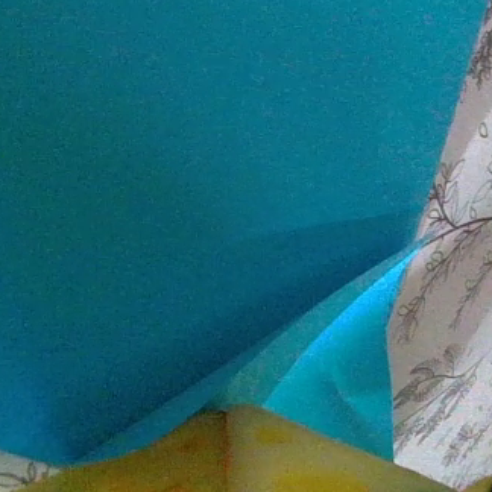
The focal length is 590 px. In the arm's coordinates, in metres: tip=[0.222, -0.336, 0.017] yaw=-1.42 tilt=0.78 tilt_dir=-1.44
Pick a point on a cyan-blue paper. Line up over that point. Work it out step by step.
Cyan-blue paper: at (161, 78)
Spot straight below the gripper: (219, 430)
Gap right in the picture ≈ -0.008 m
Gap up in the picture ≈ 0.058 m
Picture right, in the arm's axes = (cos(yaw), sin(yaw)) = (cos(-1.42), sin(-1.42)) = (0.150, -0.989)
Picture up, in the arm's axes = (-sin(yaw), cos(yaw)) = (0.989, 0.150)
Move = gap right · picture right + gap up · picture up = -0.008 · (0.150, -0.989) + 0.058 · (0.989, 0.150) = (0.056, 0.017) m
Goal = tip + move = (0.222, -0.336) + (0.056, 0.017) = (0.278, -0.319) m
Distance to move = √(0.056² + 0.017²) = 0.059 m
Lined up already (within 0.02 m)? 0.059 ≥ 0.02, so no
